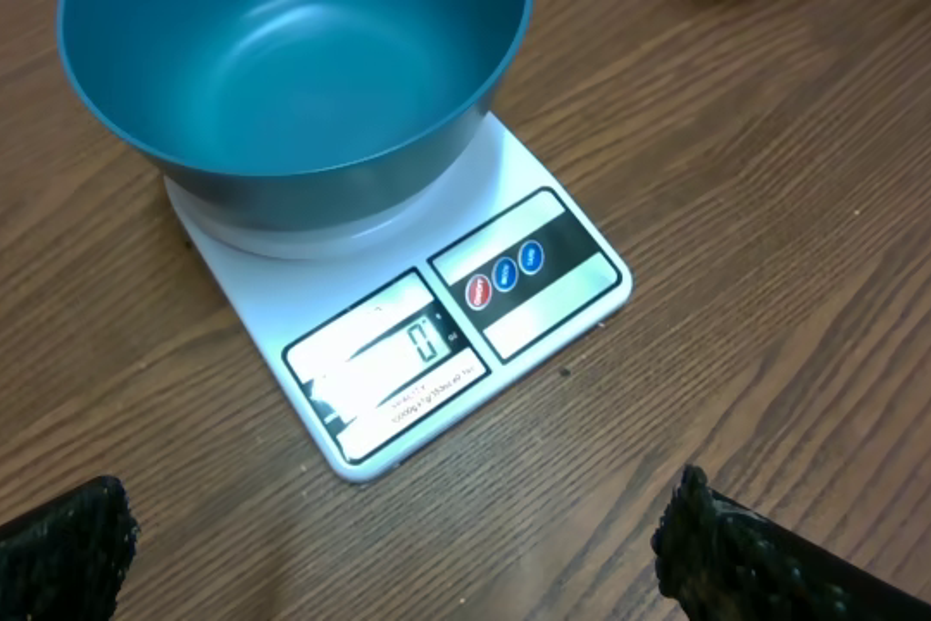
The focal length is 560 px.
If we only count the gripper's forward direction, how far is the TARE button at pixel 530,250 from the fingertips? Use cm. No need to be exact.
Around 16 centimeters
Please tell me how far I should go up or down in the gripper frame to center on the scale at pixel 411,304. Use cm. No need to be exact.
3 centimeters down
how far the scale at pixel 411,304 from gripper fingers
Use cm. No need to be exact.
Around 15 centimeters
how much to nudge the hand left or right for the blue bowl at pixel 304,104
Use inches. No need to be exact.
2 inches left
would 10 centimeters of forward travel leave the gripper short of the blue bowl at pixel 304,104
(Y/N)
Y
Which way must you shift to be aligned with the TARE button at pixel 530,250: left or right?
Right
